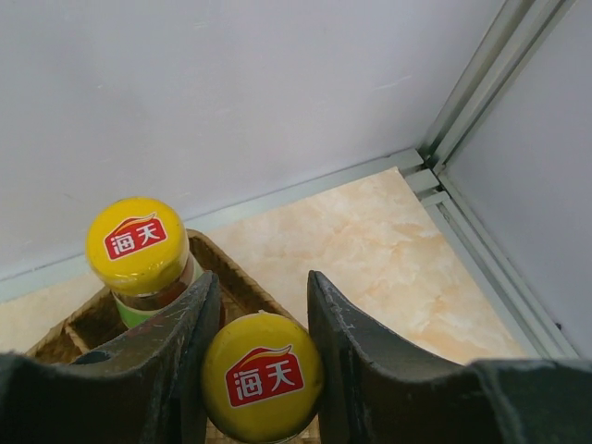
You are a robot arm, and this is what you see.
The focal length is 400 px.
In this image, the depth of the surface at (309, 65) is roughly 0.279m.
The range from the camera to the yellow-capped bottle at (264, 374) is 0.096m.
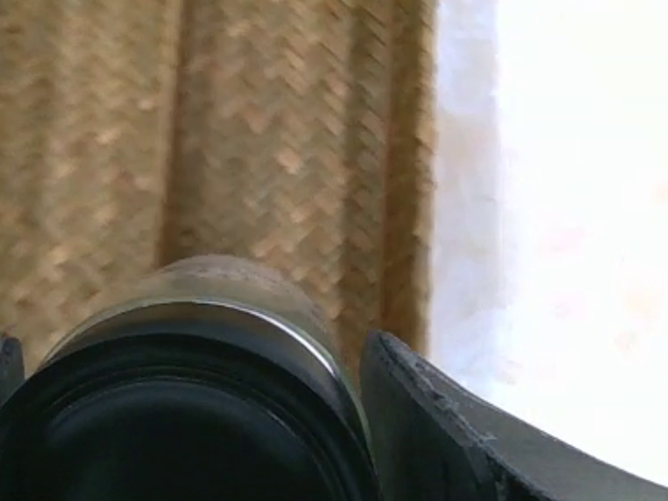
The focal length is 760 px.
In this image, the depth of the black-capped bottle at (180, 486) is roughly 0.094m.
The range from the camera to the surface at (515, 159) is 0.314m.
